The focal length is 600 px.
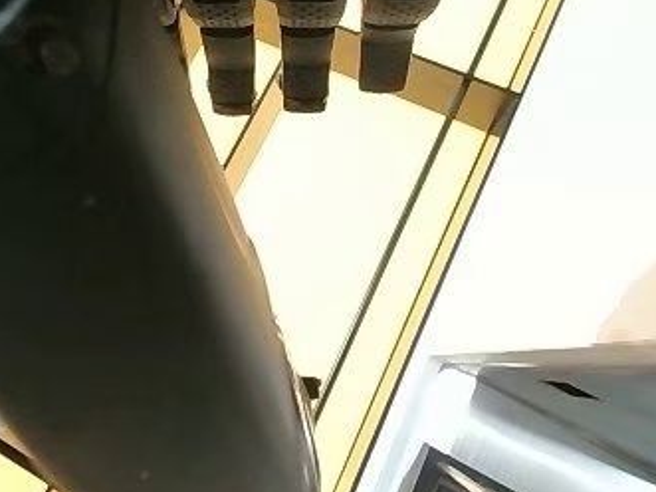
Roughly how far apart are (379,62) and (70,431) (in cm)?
12.6

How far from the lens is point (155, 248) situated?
60 mm

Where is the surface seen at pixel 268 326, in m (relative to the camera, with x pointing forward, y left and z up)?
(0.083, 0.008, -0.011)

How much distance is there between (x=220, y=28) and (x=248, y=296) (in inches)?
3.49

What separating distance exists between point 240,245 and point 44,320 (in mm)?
26

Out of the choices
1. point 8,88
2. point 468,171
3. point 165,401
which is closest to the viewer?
point 8,88

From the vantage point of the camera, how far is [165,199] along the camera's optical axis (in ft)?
0.194

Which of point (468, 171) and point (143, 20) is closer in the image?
point (143, 20)

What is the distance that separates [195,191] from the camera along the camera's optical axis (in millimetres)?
64

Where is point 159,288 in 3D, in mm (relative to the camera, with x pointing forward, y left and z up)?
(62, 18, -4)

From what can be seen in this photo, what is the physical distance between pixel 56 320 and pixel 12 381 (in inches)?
0.40

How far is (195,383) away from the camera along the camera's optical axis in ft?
0.236

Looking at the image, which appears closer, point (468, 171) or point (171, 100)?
point (171, 100)

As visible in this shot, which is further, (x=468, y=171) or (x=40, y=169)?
(x=468, y=171)

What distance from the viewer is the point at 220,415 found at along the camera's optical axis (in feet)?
0.253

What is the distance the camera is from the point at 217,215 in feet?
0.224

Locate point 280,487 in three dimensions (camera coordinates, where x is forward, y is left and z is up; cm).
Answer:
(9.4, 0.8, -3.6)

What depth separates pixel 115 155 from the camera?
0.053 meters

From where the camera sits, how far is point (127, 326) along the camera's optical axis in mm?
62

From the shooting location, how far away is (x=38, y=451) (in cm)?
7.0

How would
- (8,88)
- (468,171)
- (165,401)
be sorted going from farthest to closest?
(468,171) → (165,401) → (8,88)
